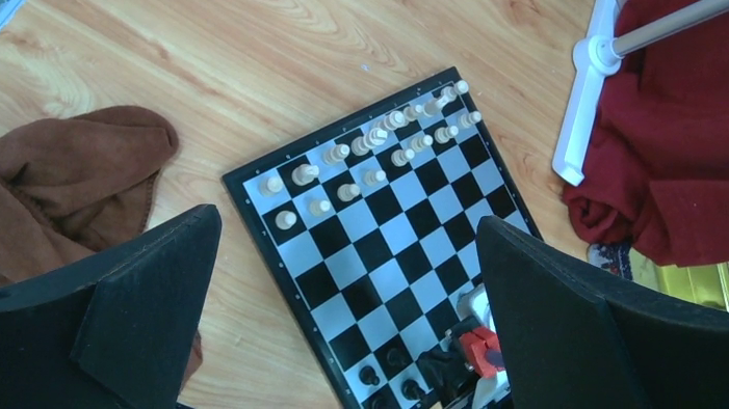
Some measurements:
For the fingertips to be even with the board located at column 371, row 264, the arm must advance 119 millimetres.
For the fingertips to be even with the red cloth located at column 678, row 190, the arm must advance 183 millimetres.
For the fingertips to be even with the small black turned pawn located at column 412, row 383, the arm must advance 30 millimetres.
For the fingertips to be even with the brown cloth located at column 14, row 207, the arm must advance 78 millimetres.
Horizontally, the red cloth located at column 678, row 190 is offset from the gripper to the right.
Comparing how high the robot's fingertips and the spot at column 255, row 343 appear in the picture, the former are higher.
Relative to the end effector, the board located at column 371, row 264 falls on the right.
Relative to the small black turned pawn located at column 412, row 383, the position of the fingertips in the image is higher.
